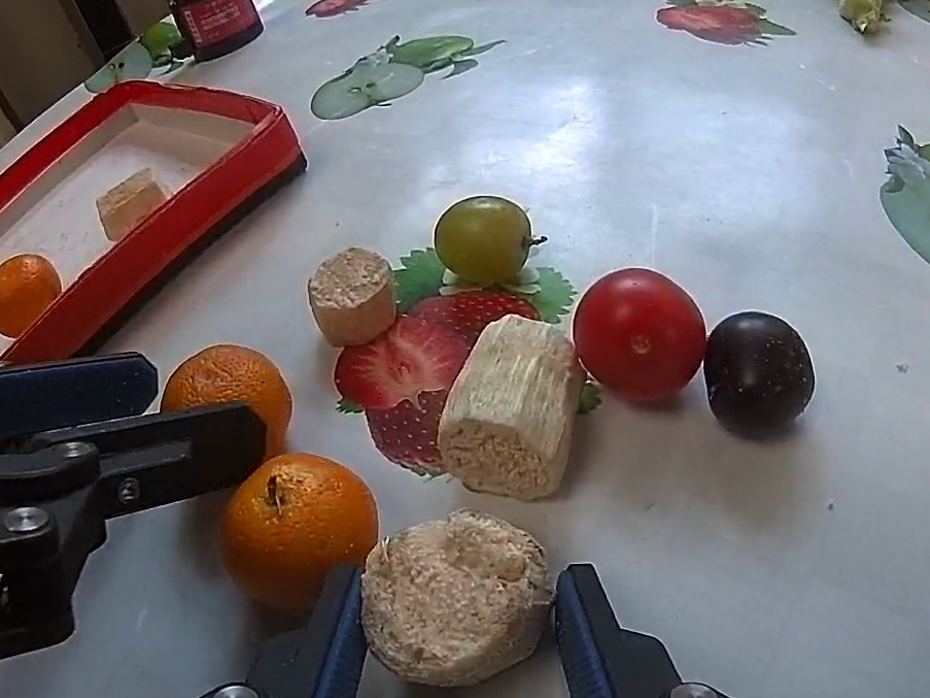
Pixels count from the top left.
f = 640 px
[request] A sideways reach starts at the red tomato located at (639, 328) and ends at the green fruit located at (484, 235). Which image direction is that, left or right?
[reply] Left
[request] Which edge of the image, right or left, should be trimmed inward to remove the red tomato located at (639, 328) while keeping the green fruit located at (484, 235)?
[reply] Right
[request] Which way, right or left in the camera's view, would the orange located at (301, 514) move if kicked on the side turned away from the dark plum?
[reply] Right
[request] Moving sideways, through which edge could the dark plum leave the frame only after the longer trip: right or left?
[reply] Left
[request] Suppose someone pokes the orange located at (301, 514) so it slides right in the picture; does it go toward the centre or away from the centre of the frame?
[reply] Toward the centre
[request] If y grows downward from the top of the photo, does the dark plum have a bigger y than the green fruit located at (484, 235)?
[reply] Yes
